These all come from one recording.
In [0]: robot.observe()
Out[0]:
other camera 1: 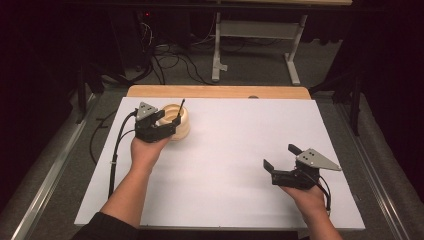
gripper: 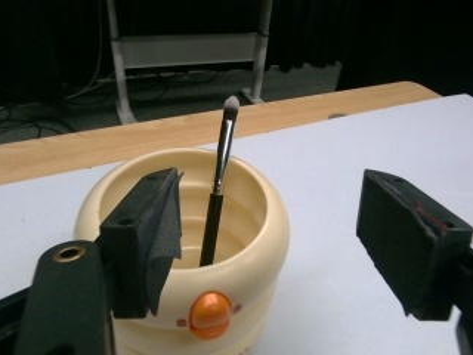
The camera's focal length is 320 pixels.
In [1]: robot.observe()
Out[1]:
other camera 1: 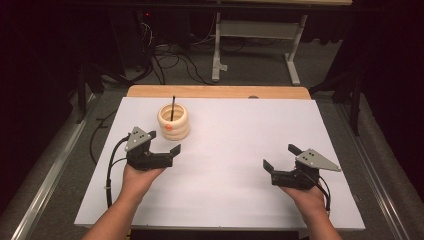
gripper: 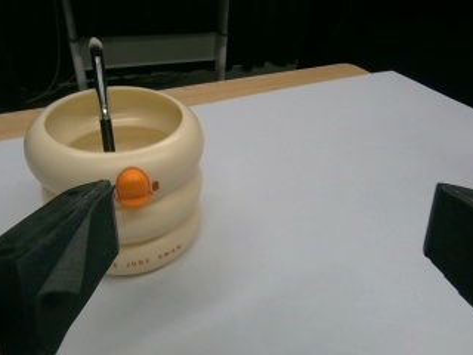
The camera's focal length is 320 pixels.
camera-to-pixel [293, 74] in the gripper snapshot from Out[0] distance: 2.4 m.
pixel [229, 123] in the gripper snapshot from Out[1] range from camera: 0.4 m.
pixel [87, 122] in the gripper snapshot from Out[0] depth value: 1.6 m.
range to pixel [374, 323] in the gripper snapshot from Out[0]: 0.2 m.
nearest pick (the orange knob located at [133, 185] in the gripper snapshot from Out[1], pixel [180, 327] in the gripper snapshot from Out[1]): The orange knob located at [133, 185] in the gripper snapshot from Out[1].
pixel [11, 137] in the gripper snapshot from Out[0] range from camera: 1.5 m.
